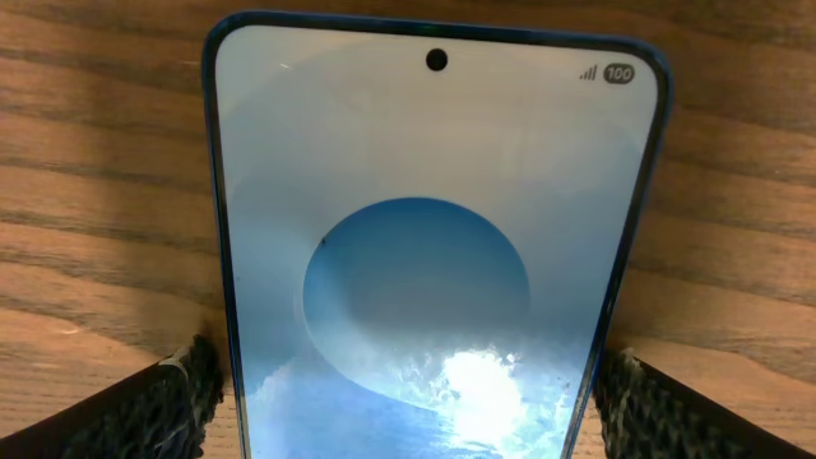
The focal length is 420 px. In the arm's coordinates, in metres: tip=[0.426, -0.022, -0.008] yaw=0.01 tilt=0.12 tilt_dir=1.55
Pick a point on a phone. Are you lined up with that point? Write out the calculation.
Phone: at (435, 148)
Going straight down, the gripper lands at: (407, 376)
Error right in the image ≈ 0.005 m
Error up in the image ≈ 0.053 m
Image right, in the arm's axes = (cos(yaw), sin(yaw)) = (cos(0.01), sin(0.01)) = (1.000, 0.010)
Image up, in the arm's axes = (-sin(yaw), cos(yaw)) = (-0.010, 1.000)
Move = error right · image right + error up · image up = 0.005 · (1.000, 0.010) + 0.053 · (-0.010, 1.000) = (0.004, 0.053) m
New position = tip + move = (0.426, -0.022) + (0.004, 0.053) = (0.430, 0.031) m
Length of the move = √(0.004² + 0.053²) = 0.053 m
Lined up (within 0.02 m)? 0.053 ≥ 0.02, so no
